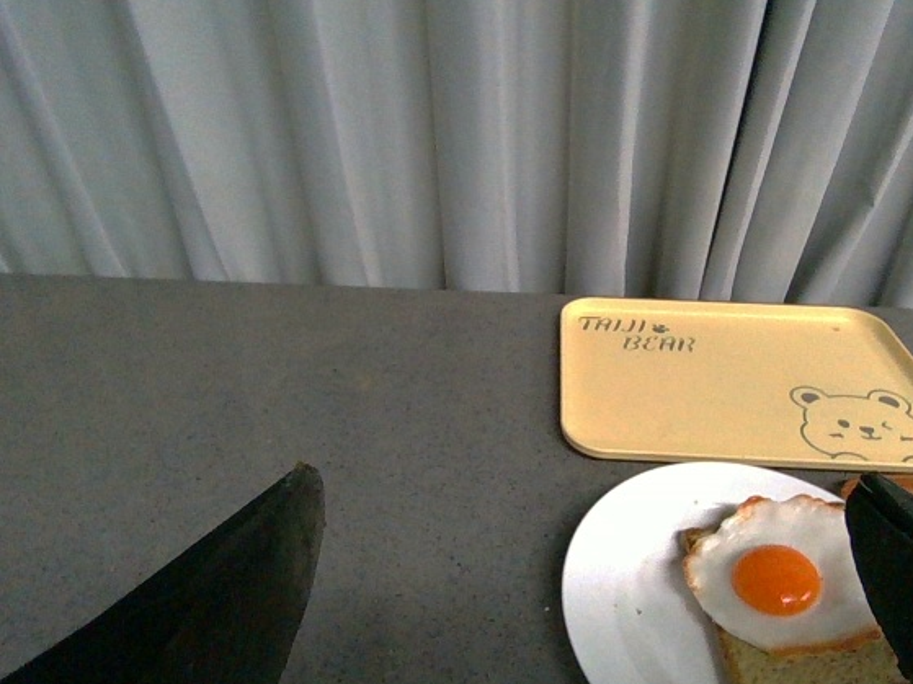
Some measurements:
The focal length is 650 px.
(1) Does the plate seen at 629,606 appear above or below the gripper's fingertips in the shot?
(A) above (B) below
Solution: (B) below
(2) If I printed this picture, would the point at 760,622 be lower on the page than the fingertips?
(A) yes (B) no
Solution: (A) yes
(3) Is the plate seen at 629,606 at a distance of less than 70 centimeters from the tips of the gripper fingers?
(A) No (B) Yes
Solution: (B) Yes
